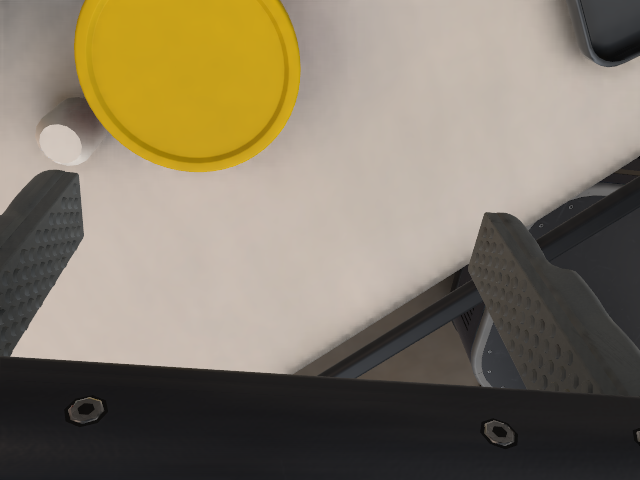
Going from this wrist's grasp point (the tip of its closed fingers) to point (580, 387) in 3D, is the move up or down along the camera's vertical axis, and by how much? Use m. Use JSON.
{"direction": "down", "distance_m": 0.033}

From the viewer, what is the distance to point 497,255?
0.153 m

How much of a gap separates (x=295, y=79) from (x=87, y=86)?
0.290 ft

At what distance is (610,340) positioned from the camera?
4.54 inches

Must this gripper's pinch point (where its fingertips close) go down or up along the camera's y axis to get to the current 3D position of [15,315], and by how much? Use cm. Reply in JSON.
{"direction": "down", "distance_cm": 2.0}

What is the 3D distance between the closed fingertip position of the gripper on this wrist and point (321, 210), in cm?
18.0

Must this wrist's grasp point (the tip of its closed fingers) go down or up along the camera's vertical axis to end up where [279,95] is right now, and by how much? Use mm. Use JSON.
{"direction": "up", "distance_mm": 59}

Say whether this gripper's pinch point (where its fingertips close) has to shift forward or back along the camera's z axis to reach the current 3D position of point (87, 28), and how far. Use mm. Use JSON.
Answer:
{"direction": "forward", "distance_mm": 70}

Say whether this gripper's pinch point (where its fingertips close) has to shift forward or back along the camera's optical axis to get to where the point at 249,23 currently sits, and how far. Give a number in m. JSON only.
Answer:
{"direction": "forward", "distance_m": 0.074}

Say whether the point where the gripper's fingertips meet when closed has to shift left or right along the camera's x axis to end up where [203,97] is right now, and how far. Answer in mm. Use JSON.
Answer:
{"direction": "left", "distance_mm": 41}

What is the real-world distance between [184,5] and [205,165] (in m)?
0.069

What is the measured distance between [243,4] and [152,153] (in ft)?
0.253

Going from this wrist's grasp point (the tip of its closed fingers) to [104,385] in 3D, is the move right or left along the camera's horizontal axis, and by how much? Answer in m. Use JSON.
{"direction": "left", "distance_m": 0.017}

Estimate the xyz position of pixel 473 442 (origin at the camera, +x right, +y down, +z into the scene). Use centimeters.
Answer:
(1.9, 2.5, 7.1)

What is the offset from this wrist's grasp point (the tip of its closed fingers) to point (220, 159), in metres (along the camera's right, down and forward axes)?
(-0.036, -0.032, 0.102)

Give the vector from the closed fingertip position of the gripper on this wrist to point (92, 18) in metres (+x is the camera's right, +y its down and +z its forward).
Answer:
(-0.082, -0.084, 0.069)

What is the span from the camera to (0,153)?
316mm

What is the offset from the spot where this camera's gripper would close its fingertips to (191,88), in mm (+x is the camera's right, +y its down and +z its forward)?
(-46, -61, 86)

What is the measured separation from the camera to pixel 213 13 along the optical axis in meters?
0.235

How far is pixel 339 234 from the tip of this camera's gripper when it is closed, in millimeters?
189
